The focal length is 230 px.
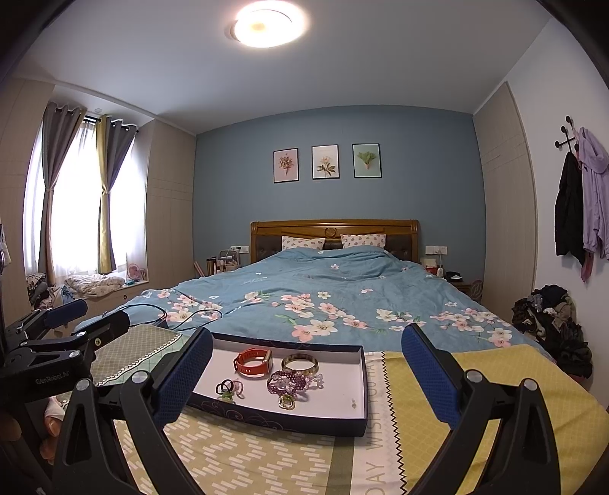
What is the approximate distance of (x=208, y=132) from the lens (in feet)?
8.849

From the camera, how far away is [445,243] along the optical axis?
218.1 cm

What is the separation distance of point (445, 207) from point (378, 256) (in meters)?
1.027

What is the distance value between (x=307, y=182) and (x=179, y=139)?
1833 millimetres

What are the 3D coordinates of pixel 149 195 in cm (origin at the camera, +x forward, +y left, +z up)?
(210.8, 174.7, 76.1)

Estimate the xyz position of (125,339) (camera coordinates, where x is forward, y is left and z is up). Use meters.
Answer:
(0.406, 0.424, -0.178)

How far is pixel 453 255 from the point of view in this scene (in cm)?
217.2

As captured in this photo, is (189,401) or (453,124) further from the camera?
(453,124)

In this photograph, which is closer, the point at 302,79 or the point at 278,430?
the point at 278,430

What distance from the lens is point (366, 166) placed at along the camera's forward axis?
228.7 centimetres

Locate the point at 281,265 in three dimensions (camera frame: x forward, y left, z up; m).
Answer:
(1.917, 0.200, -0.016)

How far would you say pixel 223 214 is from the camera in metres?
2.768

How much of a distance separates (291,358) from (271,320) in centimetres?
31.6

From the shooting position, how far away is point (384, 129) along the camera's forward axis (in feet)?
7.146

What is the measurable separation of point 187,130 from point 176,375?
3.456m

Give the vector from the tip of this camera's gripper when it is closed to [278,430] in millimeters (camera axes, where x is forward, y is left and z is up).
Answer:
(96, 34, -162)

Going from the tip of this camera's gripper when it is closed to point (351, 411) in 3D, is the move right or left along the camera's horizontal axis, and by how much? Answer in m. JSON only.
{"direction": "right", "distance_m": 0.058}

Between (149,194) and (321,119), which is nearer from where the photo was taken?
(149,194)

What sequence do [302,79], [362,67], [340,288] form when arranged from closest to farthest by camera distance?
[340,288] < [362,67] < [302,79]

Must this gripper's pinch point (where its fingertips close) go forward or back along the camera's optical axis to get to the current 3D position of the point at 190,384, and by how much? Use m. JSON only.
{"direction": "back", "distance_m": 0.049}

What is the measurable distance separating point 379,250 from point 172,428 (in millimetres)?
2024

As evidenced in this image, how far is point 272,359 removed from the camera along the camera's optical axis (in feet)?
1.310

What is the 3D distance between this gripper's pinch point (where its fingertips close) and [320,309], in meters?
0.768

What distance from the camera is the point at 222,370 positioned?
0.351 metres

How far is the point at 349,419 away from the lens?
0.208 meters

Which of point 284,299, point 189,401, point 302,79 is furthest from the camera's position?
point 302,79

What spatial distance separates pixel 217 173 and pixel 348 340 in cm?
282.2
